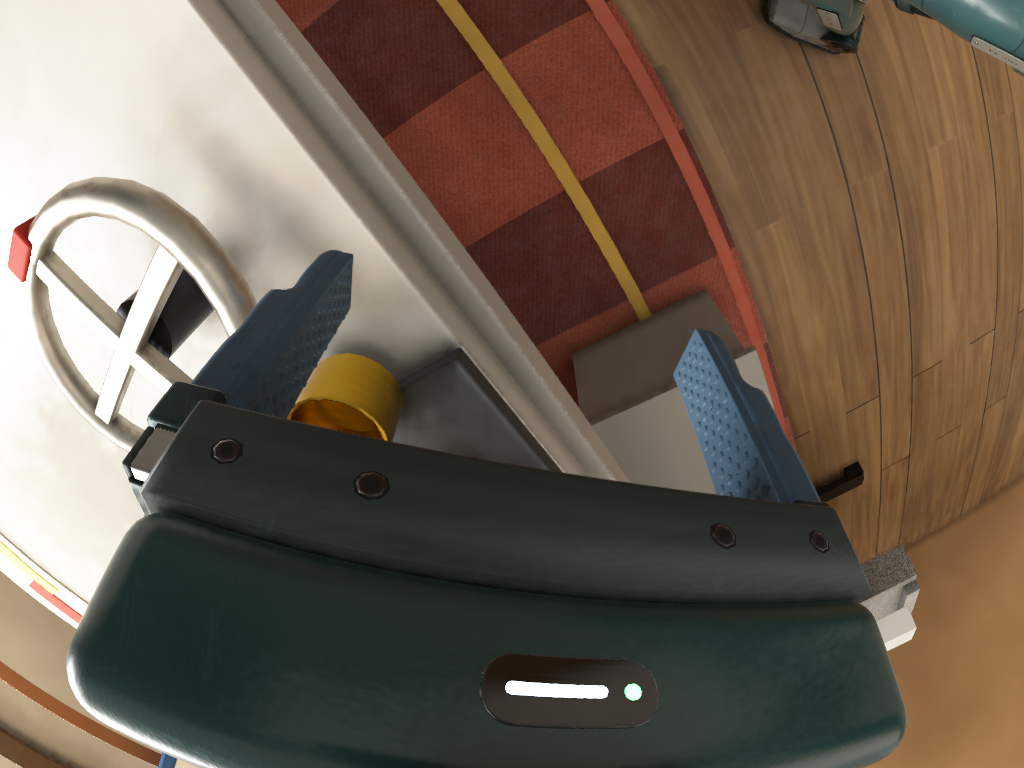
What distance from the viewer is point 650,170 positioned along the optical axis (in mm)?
852

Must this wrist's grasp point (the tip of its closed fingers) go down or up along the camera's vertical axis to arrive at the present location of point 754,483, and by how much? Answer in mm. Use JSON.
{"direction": "down", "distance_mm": 45}

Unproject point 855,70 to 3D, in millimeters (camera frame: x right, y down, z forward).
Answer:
(712, -650, 680)

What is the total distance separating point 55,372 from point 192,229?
138 millimetres

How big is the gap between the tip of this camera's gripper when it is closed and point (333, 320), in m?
0.06

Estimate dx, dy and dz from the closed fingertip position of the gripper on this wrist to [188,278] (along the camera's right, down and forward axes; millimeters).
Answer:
(-160, -29, 44)

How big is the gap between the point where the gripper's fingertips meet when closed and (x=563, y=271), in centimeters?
87.4

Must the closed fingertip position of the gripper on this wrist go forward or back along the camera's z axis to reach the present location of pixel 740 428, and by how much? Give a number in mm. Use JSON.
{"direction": "back", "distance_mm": 36}

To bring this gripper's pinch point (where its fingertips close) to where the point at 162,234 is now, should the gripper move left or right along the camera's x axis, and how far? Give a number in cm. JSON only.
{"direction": "left", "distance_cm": 12.5}

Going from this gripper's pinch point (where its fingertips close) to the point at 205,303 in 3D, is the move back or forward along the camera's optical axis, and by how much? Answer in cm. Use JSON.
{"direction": "forward", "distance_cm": 5.4}

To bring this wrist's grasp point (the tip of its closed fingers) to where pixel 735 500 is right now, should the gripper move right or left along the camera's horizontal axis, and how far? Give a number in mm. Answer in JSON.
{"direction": "right", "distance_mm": 32}

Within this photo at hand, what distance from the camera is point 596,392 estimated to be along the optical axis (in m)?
0.96

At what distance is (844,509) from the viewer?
1.51 meters

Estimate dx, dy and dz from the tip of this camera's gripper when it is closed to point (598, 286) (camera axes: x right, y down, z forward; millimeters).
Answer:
(180, -186, 859)

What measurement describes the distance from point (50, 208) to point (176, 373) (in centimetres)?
9.4

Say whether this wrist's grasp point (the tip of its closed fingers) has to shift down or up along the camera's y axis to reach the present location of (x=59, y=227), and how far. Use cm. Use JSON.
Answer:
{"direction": "up", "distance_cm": 4.2}

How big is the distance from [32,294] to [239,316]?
129mm

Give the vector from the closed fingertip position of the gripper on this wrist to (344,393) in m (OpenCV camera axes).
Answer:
(-0.078, 0.026, 0.055)

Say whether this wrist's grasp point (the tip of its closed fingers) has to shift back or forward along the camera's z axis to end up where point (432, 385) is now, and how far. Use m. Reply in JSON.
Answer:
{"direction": "forward", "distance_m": 0.089}

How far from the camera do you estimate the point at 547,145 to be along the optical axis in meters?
0.83
